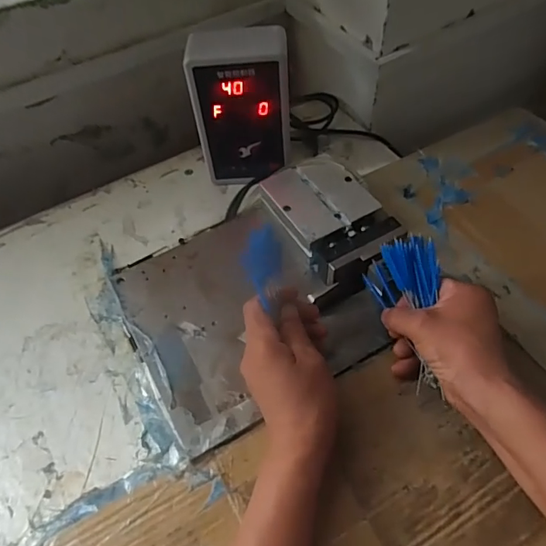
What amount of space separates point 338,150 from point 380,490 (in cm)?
43.4

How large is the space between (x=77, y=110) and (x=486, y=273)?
57.6 centimetres

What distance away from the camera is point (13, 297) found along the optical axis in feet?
1.757

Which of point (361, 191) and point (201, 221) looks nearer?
point (361, 191)

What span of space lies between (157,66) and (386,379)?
21.38 inches

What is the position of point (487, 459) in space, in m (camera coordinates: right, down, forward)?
(0.179, 0.156, 0.400)

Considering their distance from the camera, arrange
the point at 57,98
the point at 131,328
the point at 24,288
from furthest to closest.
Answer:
the point at 57,98
the point at 24,288
the point at 131,328

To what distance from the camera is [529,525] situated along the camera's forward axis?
1.210ft

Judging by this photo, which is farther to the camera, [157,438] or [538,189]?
[538,189]

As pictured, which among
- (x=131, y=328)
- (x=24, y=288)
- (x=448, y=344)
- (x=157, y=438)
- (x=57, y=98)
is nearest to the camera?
(x=448, y=344)

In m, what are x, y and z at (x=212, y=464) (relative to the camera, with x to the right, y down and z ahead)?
(-0.053, 0.165, 0.407)

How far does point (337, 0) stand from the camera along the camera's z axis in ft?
1.993

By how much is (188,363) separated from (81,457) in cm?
12.4

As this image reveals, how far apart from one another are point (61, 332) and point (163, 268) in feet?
0.422

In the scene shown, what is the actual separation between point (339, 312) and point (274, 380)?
0.133 m

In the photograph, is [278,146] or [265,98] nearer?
[265,98]

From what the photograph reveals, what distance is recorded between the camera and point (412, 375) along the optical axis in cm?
42.8

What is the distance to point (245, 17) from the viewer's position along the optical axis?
668 millimetres

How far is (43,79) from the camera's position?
1.947ft

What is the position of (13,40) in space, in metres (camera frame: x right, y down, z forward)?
(-0.311, -0.279, 0.545)

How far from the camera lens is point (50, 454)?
1.388 feet

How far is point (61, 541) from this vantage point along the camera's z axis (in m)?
0.379

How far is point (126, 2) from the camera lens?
580 mm
